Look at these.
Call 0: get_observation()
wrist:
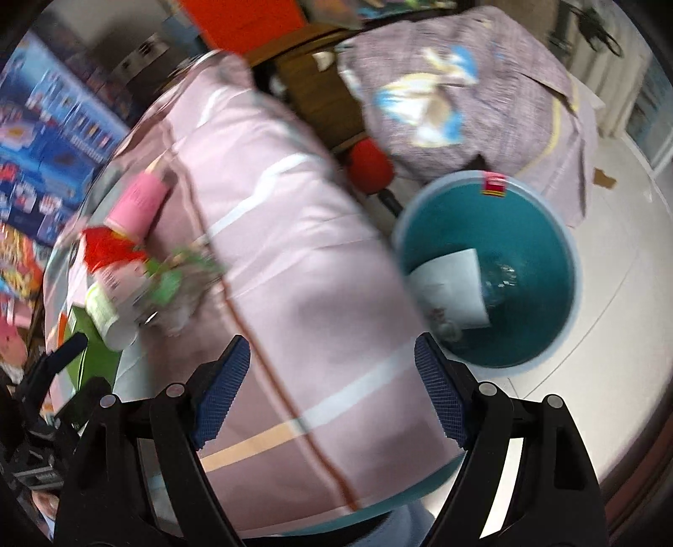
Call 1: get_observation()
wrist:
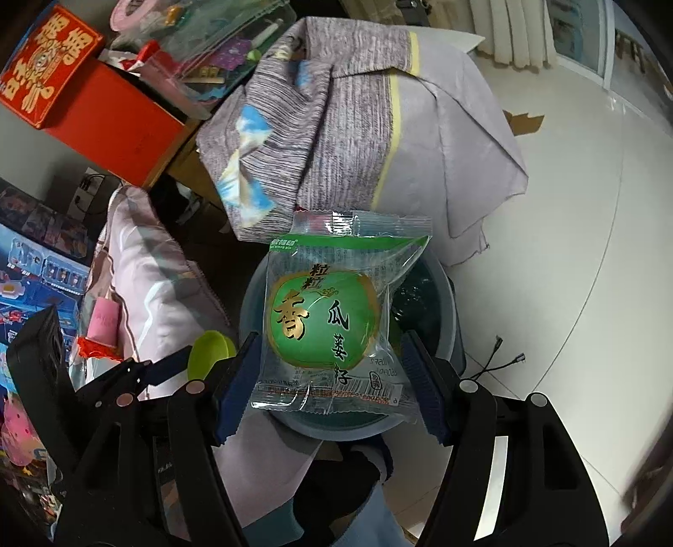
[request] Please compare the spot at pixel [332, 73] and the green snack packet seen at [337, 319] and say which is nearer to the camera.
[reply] the green snack packet seen at [337, 319]
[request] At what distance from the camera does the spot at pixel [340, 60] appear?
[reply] Around 25.9 cm.
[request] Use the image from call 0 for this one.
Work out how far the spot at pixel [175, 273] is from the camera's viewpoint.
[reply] Maybe 20.5 cm.
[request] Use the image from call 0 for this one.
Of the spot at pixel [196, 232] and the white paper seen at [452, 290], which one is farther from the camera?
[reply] The white paper seen at [452, 290].
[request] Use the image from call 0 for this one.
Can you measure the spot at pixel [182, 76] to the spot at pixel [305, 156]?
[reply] Somewhere around 60.1 cm.
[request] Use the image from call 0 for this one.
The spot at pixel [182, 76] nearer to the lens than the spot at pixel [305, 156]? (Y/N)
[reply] N
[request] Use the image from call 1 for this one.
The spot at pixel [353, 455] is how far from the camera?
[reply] I'd say 45.2 cm.
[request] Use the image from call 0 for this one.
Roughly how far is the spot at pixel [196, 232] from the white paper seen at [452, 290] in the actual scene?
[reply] Best guess: 36.5 cm.
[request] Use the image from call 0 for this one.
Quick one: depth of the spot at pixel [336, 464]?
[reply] It's 15.4 cm away.
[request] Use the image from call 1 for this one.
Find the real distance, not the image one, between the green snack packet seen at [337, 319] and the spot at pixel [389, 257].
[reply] About 4.9 cm, straight-line.
